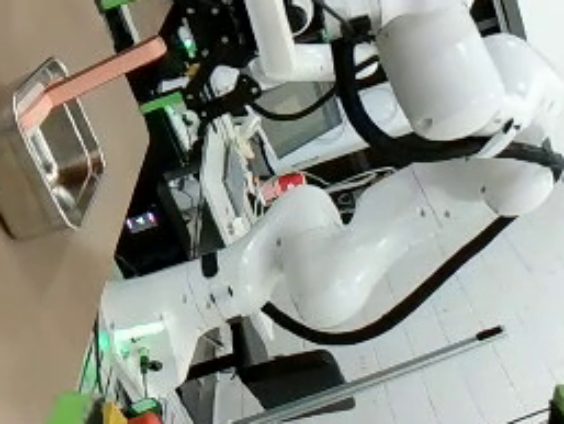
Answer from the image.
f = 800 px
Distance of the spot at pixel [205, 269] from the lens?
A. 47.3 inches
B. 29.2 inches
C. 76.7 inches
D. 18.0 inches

A

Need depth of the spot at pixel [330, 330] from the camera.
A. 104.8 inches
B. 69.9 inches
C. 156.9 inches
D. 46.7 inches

D

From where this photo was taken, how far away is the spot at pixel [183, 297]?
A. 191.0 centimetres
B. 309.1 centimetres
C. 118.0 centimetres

C

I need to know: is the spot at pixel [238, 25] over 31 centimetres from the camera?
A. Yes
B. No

A

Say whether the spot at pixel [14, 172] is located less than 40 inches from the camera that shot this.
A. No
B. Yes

B

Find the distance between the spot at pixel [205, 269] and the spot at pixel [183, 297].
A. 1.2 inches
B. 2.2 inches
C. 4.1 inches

B

